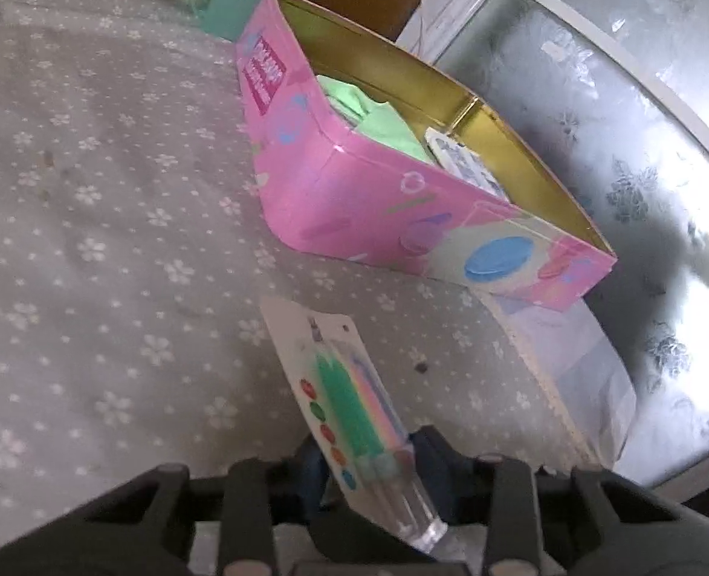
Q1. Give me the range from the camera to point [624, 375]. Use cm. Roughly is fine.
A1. Maybe 40cm.

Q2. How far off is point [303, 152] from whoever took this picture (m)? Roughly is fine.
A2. The camera is 0.21m from point [303, 152].

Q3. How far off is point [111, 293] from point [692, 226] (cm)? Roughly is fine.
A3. 57cm

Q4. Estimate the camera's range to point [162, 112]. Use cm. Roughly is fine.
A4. Around 25cm.

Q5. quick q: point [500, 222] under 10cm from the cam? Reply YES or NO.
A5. NO.

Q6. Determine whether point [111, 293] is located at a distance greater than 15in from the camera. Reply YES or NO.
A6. NO.

